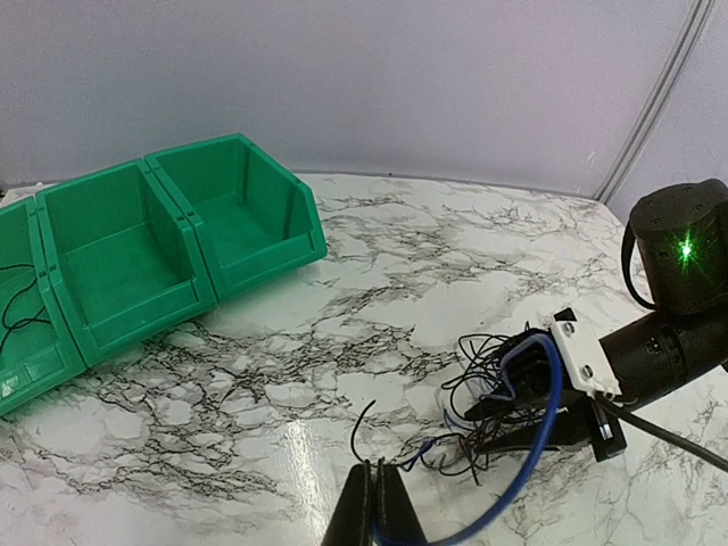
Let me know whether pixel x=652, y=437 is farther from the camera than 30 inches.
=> nope
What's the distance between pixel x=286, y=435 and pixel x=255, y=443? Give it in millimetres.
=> ~24 millimetres
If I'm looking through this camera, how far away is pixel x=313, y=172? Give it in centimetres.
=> ~54.8 centimetres
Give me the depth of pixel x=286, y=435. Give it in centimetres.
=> ~26.4 centimetres
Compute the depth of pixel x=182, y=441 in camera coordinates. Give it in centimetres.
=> ~23.8 centimetres
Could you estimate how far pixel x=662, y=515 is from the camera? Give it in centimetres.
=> ~25.5 centimetres
